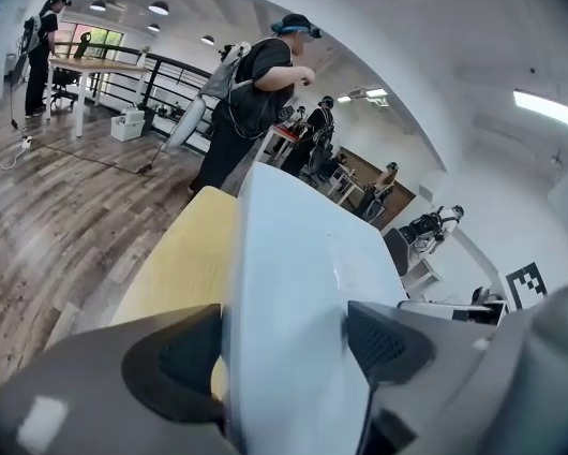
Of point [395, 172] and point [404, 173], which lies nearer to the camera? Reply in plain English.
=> Point [395, 172].
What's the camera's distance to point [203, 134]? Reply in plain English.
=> It's 7.0 ft away.
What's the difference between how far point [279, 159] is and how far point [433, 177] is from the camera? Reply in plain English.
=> That's about 5.2 ft.
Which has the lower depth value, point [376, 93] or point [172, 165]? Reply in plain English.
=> Pretty sure it's point [172, 165].
